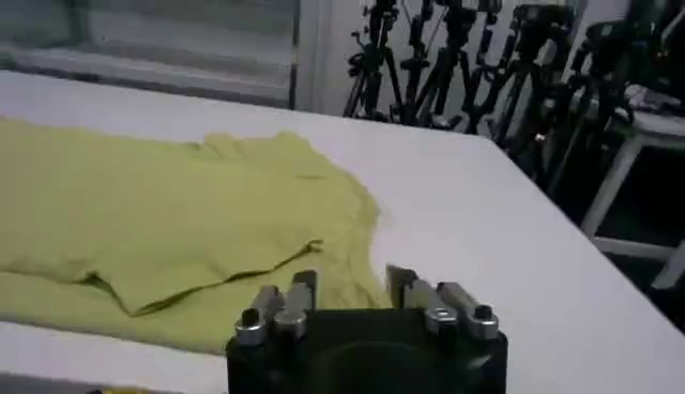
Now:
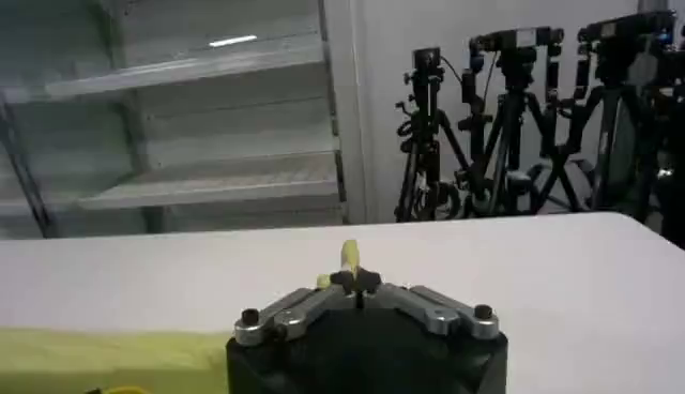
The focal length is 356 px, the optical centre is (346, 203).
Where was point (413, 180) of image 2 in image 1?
[354, 104]
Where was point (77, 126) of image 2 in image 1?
out of view
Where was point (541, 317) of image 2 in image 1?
[414, 173]
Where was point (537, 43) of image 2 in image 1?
[479, 8]
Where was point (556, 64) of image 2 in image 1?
[490, 32]
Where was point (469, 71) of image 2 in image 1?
[419, 17]
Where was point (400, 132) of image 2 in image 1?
[351, 61]
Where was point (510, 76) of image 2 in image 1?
[451, 33]
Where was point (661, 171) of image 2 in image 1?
[538, 136]
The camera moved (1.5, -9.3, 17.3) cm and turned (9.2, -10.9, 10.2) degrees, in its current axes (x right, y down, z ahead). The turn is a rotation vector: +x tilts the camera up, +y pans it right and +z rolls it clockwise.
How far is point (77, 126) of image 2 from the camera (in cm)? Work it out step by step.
Same point in image 1: out of view, so can't triangulate
Depth by eye: about 121.2 cm
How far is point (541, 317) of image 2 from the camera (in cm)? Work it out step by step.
Same point in image 1: (414, 173)
Lens distortion: small
Without the rotation = (414, 173) rotated by (-9.2, 10.9, -10.2) degrees = (485, 212)
Parallax in y = 212 - 317 = -105 px
Pixels from centre = 212 - 203 = 9 px
Depth = (focal length * move down - pixels from centre * move ahead) / parallax = (356 * (-9.3) - 9 * 17.3) / (-105) = (-3310.8 - 155.7) / (-105) = -3466.5 / (-105) = 33.0 cm
